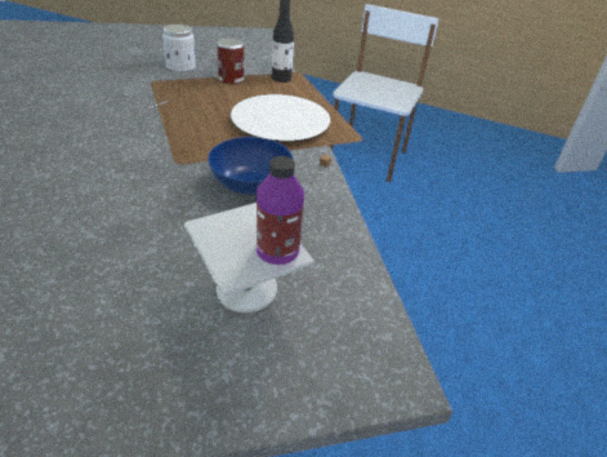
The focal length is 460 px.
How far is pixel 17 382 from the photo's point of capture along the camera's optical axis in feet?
1.897

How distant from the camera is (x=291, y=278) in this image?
73.7cm

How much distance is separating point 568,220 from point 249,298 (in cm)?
240.3

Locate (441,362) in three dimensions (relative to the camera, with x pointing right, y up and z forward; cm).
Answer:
(52.3, -50.4, 174.9)

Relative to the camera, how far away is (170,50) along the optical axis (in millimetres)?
1289

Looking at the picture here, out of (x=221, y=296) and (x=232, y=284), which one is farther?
(x=221, y=296)

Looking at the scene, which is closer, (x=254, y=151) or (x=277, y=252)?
(x=277, y=252)

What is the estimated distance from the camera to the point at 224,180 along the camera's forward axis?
0.841 meters

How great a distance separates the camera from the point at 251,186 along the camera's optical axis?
83.8 cm

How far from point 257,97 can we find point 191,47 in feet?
0.931

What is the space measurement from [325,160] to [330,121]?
0.220m

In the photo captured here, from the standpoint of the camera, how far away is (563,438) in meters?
1.552

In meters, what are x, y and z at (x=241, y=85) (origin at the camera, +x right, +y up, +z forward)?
(-0.177, 0.407, 1.292)

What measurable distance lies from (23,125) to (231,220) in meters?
0.662

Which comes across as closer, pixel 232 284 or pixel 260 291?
pixel 232 284

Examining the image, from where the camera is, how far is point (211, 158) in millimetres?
900

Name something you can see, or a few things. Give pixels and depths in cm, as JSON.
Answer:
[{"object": "jar", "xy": [179, 48], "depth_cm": 128.2}, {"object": "can", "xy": [230, 61], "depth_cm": 124.4}, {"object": "bottle", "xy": [282, 44], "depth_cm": 125.9}]

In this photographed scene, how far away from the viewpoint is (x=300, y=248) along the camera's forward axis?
2.110ft
